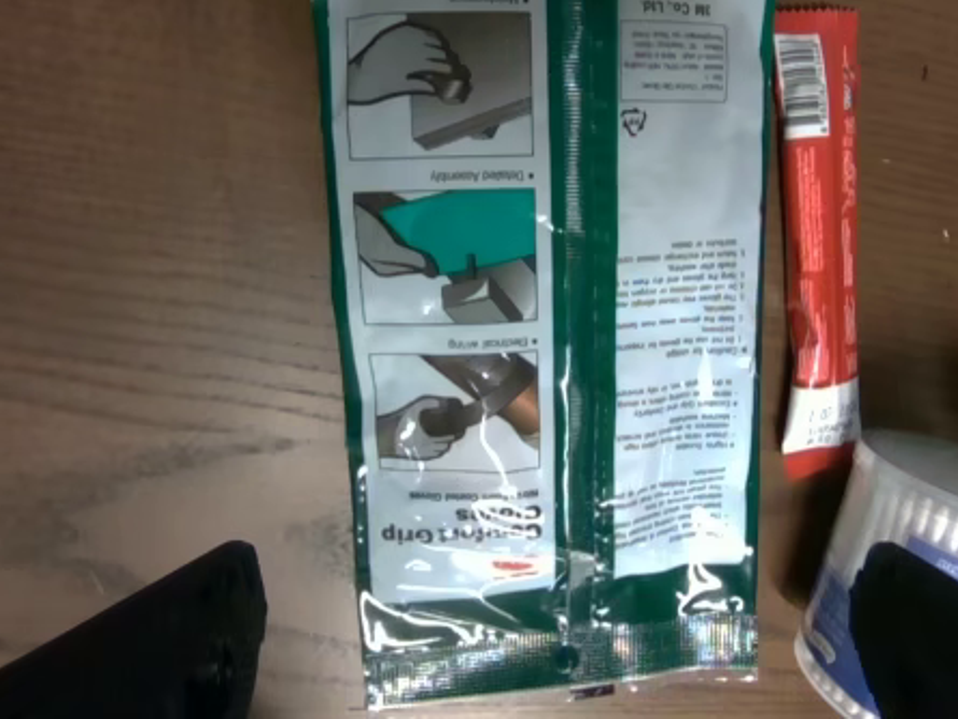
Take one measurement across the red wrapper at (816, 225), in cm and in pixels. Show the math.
Real size ~ 15.6 cm
Opposite edges: (816, 9), (816, 472)
Size in pixels = 472 - 9 = 463 px
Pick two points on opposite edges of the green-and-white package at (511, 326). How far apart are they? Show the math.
Real size ~ 13.1 cm
Opposite edges: (339, 326), (756, 326)
Size in pixels = 756 - 339 = 417 px
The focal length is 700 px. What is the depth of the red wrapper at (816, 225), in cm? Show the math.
Distance = focal length * real size / size in pixels = 700 * 15.6 / 463 = 23.6 cm
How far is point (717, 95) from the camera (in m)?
0.21
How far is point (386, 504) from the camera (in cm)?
22.0
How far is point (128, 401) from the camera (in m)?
0.21
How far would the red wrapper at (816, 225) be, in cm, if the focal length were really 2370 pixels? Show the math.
Distance = focal length * real size / size in pixels = 2370 * 15.6 / 463 = 79.9 cm
